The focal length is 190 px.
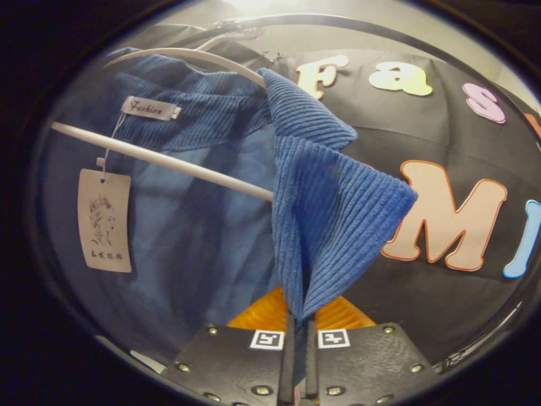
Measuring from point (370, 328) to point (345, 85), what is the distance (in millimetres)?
781

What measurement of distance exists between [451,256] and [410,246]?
0.14 meters

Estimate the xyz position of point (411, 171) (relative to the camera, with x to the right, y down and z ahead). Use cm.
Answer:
(33.5, -9.1, 33.1)

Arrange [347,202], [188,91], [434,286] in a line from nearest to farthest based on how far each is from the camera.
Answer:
1. [347,202]
2. [188,91]
3. [434,286]

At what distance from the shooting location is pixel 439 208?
0.945ft

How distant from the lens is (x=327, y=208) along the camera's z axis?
9.0 cm

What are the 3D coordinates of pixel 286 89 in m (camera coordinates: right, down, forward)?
(0.007, -0.085, 0.097)

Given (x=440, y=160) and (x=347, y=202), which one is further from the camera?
(x=440, y=160)

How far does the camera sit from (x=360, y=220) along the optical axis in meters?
0.08

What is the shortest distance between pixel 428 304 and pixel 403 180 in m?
0.42

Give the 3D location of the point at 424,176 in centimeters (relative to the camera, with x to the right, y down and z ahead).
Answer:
(36.2, -7.7, 30.8)

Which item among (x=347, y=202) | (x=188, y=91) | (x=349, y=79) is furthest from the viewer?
(x=349, y=79)

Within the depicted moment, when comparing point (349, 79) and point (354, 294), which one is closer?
point (354, 294)

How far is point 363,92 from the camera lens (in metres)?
0.47

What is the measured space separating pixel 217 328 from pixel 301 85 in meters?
0.90

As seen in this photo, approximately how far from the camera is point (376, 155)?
414mm

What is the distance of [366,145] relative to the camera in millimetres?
436

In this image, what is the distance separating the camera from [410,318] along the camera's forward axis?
0.947 ft

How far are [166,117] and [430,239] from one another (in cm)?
53.8

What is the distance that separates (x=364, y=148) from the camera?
1.442 feet

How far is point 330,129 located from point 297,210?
5.5 centimetres

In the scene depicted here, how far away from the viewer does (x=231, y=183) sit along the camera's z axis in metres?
0.11

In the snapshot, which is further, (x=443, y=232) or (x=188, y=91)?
(x=443, y=232)
